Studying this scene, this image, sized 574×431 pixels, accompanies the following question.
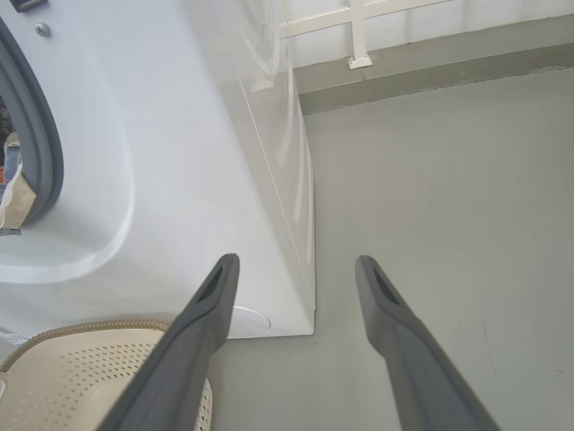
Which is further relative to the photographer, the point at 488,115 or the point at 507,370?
the point at 488,115

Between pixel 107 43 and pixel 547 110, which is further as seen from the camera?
pixel 547 110

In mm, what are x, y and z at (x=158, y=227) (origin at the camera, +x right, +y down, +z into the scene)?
(-113, 10, 257)

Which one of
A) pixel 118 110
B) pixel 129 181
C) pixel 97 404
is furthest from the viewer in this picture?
pixel 97 404

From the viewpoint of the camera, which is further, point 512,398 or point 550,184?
point 550,184

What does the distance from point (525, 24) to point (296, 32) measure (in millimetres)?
651

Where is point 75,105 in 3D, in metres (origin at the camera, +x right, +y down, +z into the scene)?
(-0.147, -0.077, 0.201)

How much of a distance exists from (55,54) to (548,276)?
571mm

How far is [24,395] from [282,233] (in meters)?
0.42

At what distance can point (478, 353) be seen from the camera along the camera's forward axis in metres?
0.35

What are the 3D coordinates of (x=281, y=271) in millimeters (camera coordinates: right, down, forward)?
(-5, 56, 297)

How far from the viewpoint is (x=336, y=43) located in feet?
2.80

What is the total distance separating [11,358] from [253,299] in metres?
0.33

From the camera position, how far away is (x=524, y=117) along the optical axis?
0.61m

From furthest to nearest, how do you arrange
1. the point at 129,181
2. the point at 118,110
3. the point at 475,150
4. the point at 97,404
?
the point at 475,150
the point at 97,404
the point at 129,181
the point at 118,110

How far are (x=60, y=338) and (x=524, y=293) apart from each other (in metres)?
0.62

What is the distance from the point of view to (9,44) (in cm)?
17.6

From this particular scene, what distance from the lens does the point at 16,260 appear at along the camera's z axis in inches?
13.59

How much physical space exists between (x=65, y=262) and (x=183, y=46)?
304 millimetres

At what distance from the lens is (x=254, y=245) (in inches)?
10.54

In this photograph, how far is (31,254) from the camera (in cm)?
33.4

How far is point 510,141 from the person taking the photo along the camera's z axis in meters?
0.58

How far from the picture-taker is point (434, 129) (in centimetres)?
66.4
